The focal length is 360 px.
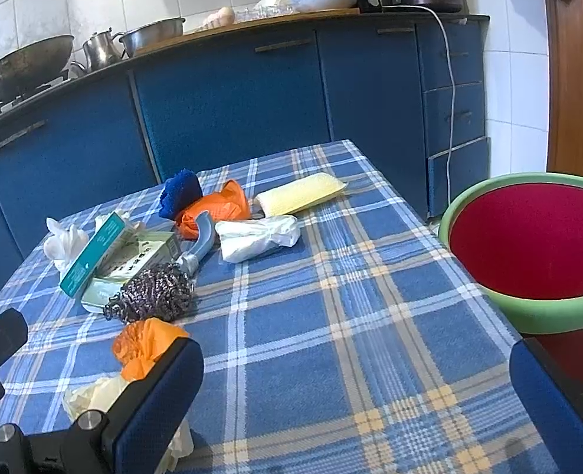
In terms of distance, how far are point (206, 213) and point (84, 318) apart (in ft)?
0.53

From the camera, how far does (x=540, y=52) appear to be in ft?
3.10

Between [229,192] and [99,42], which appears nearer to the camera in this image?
[229,192]

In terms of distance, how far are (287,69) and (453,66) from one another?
2.172 feet

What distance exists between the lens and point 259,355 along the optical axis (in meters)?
0.21

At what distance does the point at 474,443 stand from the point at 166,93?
79.6cm

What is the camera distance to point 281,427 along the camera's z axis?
6.52 inches

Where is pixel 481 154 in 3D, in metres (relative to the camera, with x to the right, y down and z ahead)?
(0.772, -0.347, 1.315)

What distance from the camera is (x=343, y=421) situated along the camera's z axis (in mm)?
160

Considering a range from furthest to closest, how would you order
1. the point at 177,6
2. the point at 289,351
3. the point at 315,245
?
the point at 177,6
the point at 315,245
the point at 289,351

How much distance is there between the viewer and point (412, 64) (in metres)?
1.00

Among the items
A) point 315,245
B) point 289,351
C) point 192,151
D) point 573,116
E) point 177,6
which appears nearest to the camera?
point 289,351

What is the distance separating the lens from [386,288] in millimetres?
236

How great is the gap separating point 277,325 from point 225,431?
81 mm

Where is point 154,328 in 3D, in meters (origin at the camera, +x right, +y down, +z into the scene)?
(-0.091, 0.059, 0.221)

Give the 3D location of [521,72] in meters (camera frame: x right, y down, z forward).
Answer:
(0.834, -0.629, 1.052)

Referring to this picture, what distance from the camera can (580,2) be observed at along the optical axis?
2.200ft

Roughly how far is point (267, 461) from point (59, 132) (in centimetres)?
75.1

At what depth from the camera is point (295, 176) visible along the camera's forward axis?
47.7 cm

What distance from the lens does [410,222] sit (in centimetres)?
30.4

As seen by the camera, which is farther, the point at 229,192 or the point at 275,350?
the point at 229,192

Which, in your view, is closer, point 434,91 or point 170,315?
point 170,315

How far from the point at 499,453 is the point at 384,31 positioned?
3.506ft
